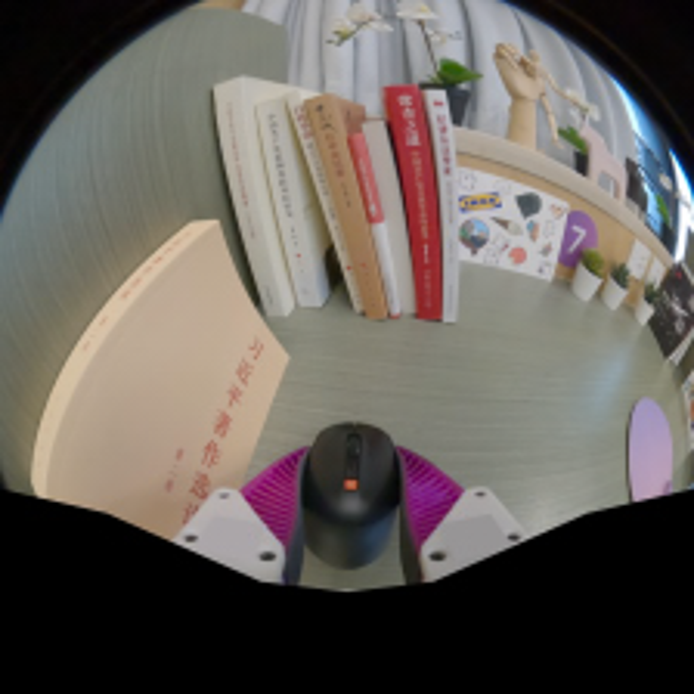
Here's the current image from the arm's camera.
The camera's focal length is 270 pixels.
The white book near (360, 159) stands 19 cm high.
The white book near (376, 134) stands 20 cm high.
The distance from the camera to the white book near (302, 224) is 23 cm.
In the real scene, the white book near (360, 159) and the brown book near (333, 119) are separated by 4 cm, point to point.
